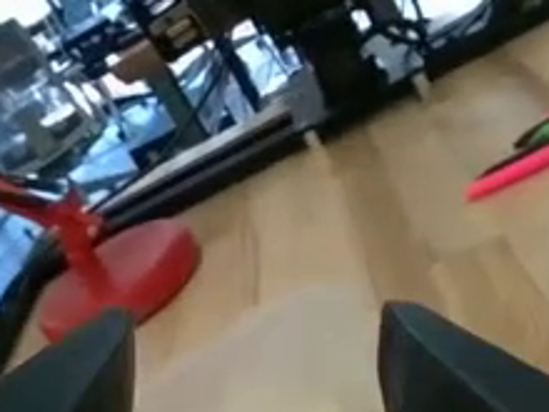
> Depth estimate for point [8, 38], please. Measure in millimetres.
about 4113 millimetres
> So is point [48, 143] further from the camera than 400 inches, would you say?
no
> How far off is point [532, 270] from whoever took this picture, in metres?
about 0.425 metres
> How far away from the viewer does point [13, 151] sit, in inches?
about 165.7 inches
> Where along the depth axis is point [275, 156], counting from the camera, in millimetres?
about 769 millimetres
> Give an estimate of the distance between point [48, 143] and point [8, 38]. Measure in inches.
about 23.0 inches
